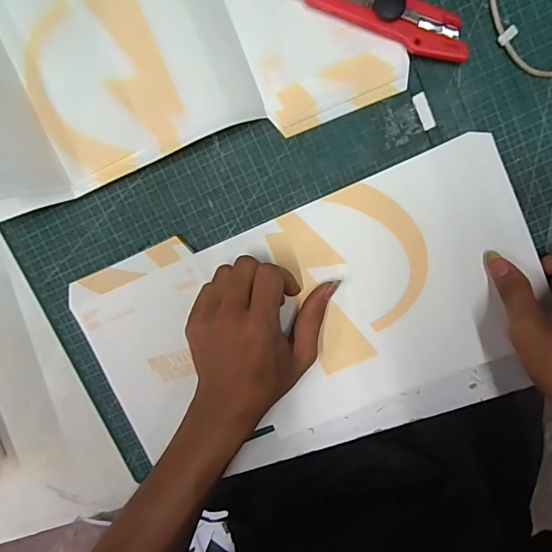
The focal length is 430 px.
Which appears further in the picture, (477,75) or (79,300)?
(79,300)

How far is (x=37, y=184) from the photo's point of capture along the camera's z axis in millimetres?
343

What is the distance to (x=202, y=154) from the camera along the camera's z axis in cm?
35.7

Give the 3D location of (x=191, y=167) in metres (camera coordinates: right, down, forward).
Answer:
(-0.067, -0.087, 0.359)

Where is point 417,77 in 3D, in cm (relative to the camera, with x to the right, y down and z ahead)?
(10.9, -15.2, 33.1)

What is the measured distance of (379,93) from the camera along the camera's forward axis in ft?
1.092

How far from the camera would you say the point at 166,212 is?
1.202ft

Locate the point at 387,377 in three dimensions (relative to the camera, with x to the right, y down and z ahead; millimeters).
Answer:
(96, 87, 353)

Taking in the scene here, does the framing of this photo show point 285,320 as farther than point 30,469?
No

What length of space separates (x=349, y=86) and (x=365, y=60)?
2.1 centimetres

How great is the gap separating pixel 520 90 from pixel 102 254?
35.7 cm

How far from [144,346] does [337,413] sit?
176 millimetres

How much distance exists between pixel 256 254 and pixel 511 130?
0.724 feet

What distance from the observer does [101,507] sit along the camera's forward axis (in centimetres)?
40.6

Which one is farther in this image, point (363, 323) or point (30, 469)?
point (30, 469)

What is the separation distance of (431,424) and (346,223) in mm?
250

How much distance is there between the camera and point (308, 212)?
1.122 ft

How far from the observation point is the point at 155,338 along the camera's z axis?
1.217ft

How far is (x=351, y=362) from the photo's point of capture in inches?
13.78

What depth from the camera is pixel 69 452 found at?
40.6 cm

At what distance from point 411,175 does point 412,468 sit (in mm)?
308
